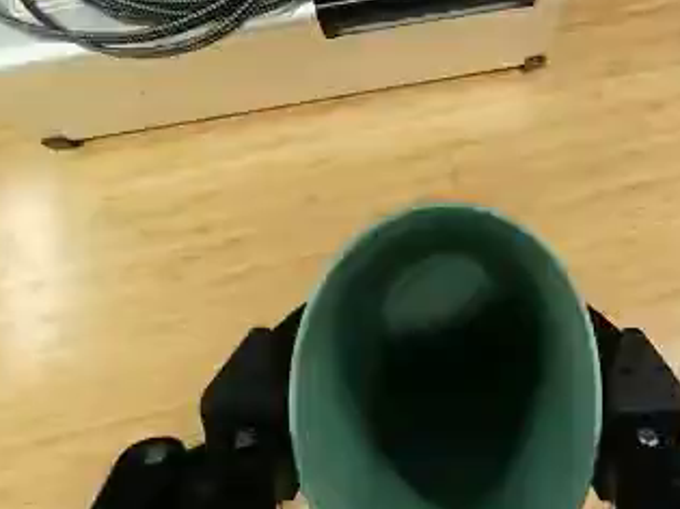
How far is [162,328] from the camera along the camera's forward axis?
1.223 feet

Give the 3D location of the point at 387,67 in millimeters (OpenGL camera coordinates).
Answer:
(31, 124, -334)

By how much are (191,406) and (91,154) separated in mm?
191

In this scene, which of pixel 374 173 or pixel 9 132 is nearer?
pixel 374 173

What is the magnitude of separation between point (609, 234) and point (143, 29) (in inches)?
11.86

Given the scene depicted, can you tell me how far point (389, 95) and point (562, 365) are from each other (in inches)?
11.10

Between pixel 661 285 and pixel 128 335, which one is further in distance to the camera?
pixel 128 335

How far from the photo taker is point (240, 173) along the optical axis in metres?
0.381

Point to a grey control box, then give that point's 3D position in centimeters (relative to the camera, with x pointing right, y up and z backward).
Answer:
[255, 72], at (-5.0, 11.2, -32.4)

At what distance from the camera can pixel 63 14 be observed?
0.967 feet

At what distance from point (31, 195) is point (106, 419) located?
165 millimetres

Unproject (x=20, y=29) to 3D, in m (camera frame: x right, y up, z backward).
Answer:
(-0.154, 0.112, -0.279)

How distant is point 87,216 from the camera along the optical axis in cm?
39.7

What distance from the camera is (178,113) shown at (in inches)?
14.54

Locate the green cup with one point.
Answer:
(443, 408)

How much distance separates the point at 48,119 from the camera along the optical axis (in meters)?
0.362

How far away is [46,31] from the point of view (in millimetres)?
273

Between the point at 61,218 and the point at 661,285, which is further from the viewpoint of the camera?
the point at 61,218

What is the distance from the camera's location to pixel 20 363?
38.7 centimetres
